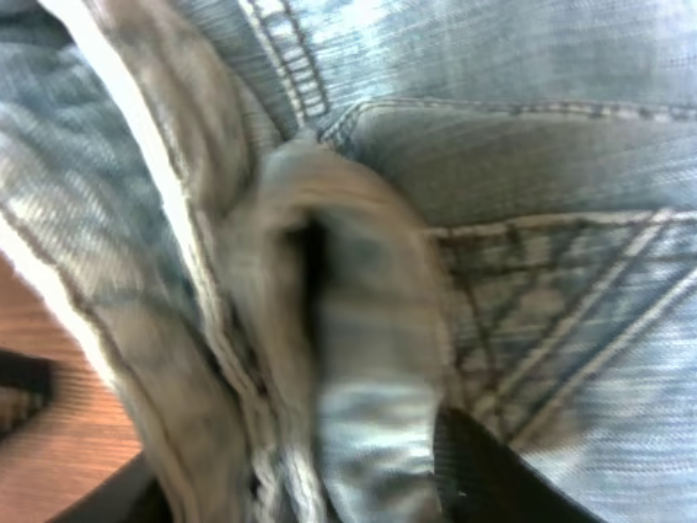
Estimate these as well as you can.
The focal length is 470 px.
Input: Estimate the distance between the camera and the spot at (140, 499). Roughly is fine. Say it as you would aloud.
Output: fifty-eight millimetres
Input: Compare the depth of the spot at (492, 477) and the spot at (51, 478); which is closer to the camera?
Output: the spot at (492, 477)
Input: Figure out the depth difference between the spot at (129, 433) and the closer spot at (141, 484)
Roughly is fine. Say it as you would aloud.
Output: one hundred eighty-seven millimetres
Input: How distant is the spot at (140, 499) from the spot at (129, 433)? Roughly is fine. Say it as you would aloud.
Output: two hundred twenty-one millimetres
